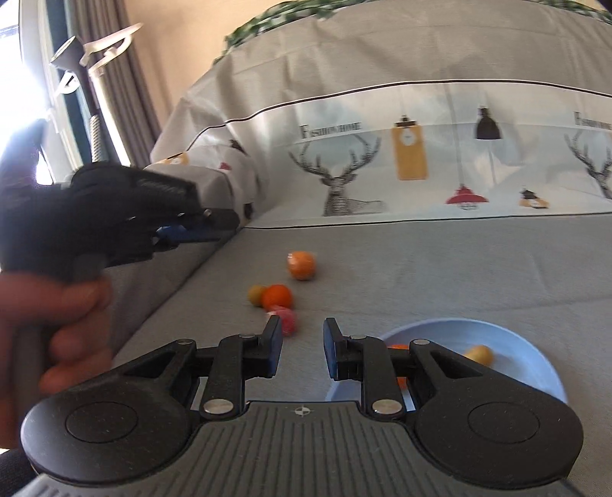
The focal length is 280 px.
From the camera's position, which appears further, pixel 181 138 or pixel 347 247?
pixel 181 138

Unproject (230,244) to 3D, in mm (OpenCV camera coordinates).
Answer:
(-137, -24, 529)

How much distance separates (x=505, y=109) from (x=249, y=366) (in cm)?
61.1

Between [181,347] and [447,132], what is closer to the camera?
[181,347]

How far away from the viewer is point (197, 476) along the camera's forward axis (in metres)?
0.035

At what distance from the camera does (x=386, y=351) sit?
89mm

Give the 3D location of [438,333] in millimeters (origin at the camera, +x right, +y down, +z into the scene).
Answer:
(126, 71, 240)

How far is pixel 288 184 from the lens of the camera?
0.624 m

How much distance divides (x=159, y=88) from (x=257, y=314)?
3.096ft

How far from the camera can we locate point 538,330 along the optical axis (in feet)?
0.702

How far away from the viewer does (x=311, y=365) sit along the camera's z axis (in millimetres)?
274

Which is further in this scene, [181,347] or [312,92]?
[312,92]

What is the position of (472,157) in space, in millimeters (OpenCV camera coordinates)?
(328, -193, 463)

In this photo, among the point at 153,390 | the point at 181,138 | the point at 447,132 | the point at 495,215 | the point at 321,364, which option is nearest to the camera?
the point at 153,390

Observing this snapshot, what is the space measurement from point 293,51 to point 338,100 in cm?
16.0

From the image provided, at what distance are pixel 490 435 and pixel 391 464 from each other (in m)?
0.022

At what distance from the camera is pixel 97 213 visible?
0.138 metres

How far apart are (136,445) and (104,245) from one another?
164 millimetres

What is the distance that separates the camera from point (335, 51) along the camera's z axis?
1.582ft

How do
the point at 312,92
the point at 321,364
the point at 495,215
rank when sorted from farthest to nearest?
the point at 312,92 > the point at 495,215 > the point at 321,364

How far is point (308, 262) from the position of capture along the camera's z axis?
384 mm

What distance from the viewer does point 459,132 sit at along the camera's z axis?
1.502 feet

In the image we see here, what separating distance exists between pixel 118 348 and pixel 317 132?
0.538m
